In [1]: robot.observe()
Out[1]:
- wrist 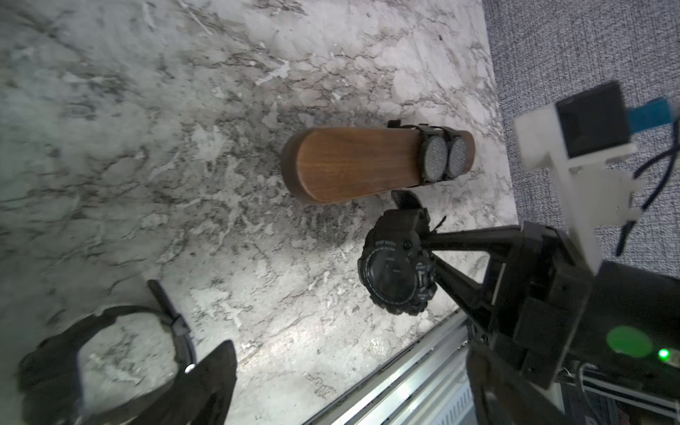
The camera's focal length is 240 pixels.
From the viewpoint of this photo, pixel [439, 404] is 327 mm away.
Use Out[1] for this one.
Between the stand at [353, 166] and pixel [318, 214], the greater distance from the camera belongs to pixel [318, 214].
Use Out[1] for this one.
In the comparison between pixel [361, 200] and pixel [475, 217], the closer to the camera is pixel [361, 200].
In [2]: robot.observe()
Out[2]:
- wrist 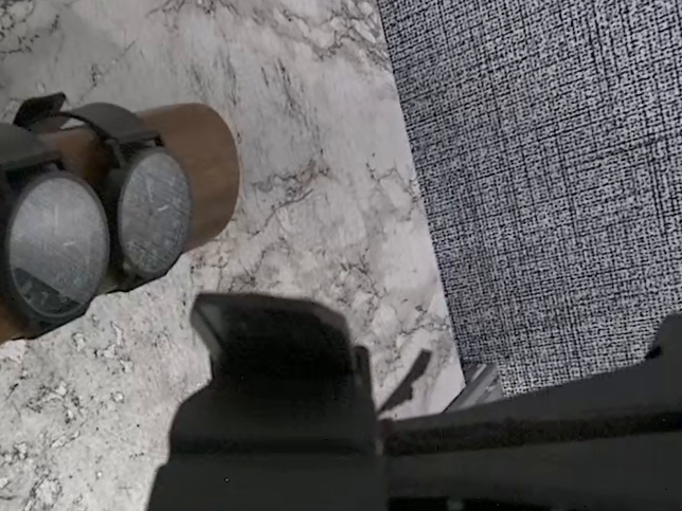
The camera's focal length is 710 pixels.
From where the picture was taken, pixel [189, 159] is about 254 mm away.
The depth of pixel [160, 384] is 335 mm.
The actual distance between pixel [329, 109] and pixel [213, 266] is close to 192 mm.
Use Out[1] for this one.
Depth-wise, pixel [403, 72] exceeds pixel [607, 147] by 239 mm.
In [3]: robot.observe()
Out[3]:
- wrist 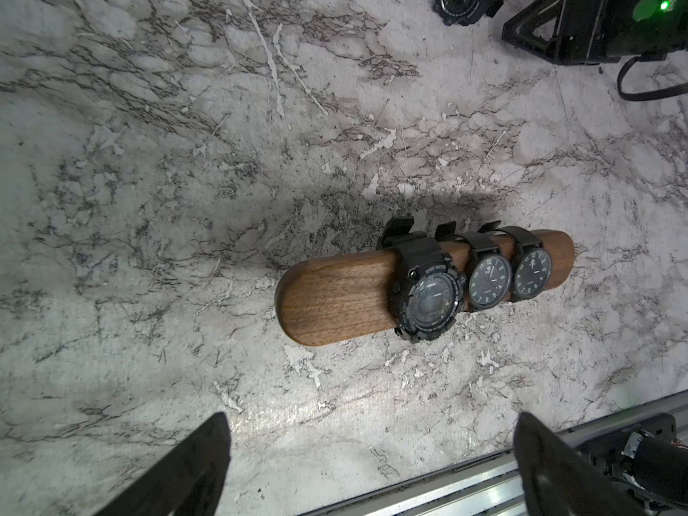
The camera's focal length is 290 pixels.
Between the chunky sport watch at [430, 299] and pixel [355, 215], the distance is 116 mm.
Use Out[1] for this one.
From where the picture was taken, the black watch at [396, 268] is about 150 mm away.
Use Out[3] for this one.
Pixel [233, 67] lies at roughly 241 mm from the camera.
